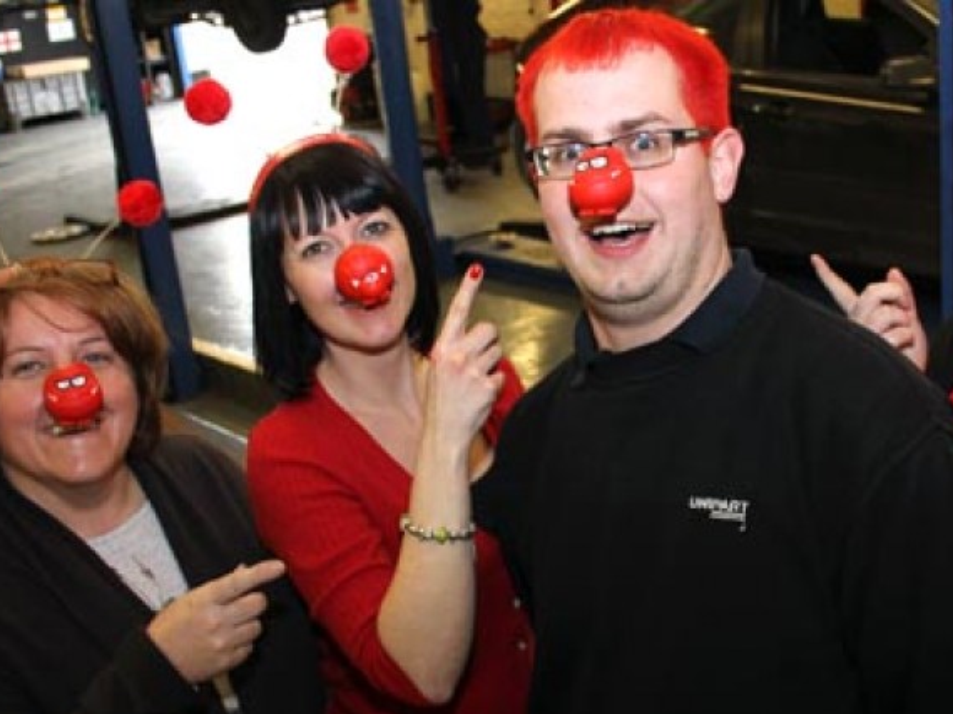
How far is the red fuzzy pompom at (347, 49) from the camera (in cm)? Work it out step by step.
Endpoints: (347, 25), (348, 74)
Physical span ≈ 9.2 cm
Span in pixels = √((348 − 347)² + (74 − 25)²) = 49 px
Focal length ≈ 1200 px
Depth = focal length × physical span / span in pixels = 1200 × 9.2 / 49 = 225.3 cm
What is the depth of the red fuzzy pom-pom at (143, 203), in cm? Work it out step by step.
Endpoints: (140, 179), (140, 227)
Physical span ≈ 8.6 cm
Span in pixels = 227 − 179 = 48 px
Depth = focal length × physical span / span in pixels = 1200 × 8.6 / 48 = 215.0 cm
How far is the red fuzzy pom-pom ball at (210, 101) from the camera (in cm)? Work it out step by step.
Endpoints: (183, 101), (232, 101)
Physical span ≈ 8.8 cm
Span in pixels = 232 − 183 = 49 px
Depth = focal length × physical span / span in pixels = 1200 × 8.8 / 49 = 215.5 cm
